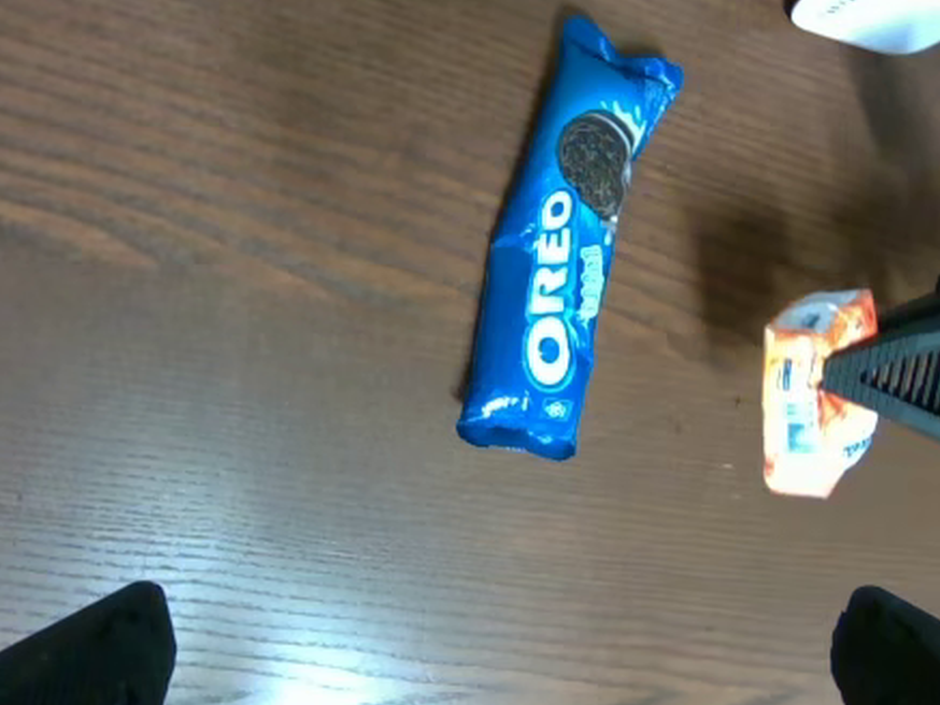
- In the direction the gripper is pointing, how far off is the packet?
1. 23.4 cm 2. 13.6 cm
- 1
- For the next grasp on the packet, shift left or shift right?
1. right 2. left
- 1
